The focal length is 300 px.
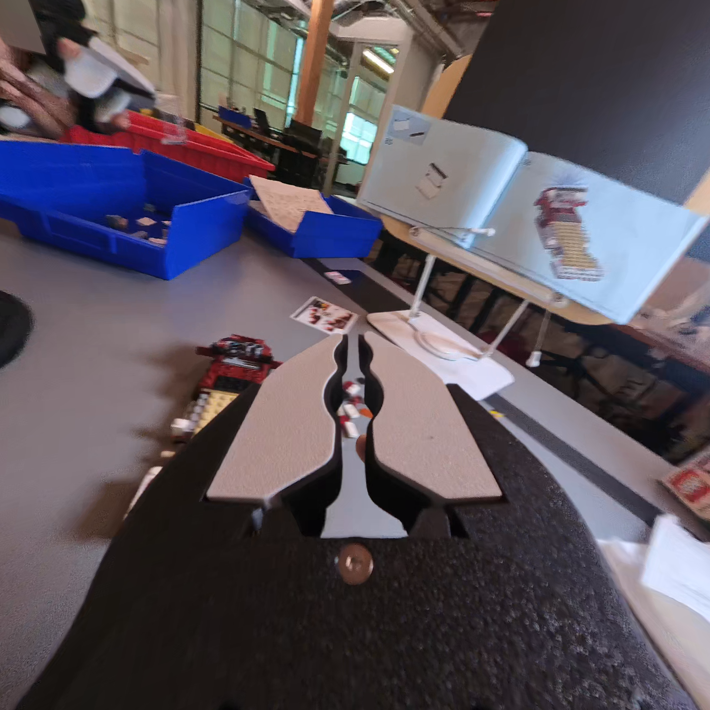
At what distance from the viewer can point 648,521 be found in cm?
31.9

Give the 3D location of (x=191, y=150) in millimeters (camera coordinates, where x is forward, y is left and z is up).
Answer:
(660, 362, 453)

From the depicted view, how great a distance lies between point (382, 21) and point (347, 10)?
0.49 metres

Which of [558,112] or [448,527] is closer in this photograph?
[448,527]

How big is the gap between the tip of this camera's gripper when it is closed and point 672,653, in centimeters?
31.3

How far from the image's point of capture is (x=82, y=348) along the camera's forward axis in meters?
0.27

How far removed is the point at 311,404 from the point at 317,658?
5.5cm

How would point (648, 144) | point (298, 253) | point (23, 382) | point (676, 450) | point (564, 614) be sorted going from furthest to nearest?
point (676, 450), point (298, 253), point (648, 144), point (23, 382), point (564, 614)

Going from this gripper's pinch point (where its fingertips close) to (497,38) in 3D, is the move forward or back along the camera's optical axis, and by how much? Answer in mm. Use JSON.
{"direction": "forward", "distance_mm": 216}

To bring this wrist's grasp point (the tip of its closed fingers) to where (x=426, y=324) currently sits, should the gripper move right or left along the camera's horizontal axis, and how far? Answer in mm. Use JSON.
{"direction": "right", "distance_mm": 135}

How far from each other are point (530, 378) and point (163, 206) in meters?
0.78

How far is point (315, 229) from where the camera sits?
2.041ft

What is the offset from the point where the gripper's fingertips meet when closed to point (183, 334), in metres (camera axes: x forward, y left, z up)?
(0.187, 0.190, 0.015)

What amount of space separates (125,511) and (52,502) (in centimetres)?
3.9

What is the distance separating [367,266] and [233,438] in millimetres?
728

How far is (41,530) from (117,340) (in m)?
0.18

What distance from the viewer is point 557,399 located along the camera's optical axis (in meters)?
0.49

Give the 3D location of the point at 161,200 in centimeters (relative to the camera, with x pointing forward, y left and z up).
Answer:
(59.8, 38.8, 30.9)

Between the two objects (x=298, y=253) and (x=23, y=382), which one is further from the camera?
(x=298, y=253)

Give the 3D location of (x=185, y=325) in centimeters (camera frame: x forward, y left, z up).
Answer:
(34.5, 19.6, 3.4)

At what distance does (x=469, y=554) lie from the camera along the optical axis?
0.166 feet

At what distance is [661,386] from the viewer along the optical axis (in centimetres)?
187.9

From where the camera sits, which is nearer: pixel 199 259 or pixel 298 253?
pixel 199 259

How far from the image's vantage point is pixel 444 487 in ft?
0.21

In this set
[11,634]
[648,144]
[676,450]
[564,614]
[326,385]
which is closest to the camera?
[564,614]

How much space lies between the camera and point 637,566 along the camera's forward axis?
9.52 inches

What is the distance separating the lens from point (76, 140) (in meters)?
0.55
